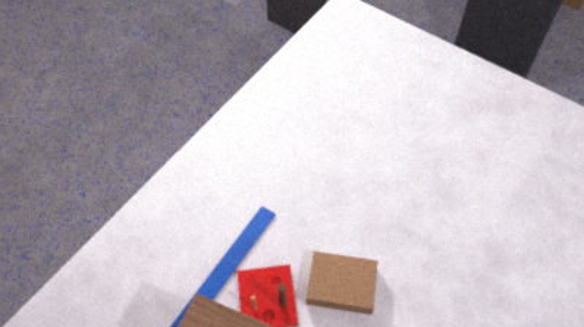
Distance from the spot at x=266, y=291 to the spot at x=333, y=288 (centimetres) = 9
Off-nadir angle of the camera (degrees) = 32
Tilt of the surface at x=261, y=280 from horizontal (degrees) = 0
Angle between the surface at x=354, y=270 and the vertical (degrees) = 90
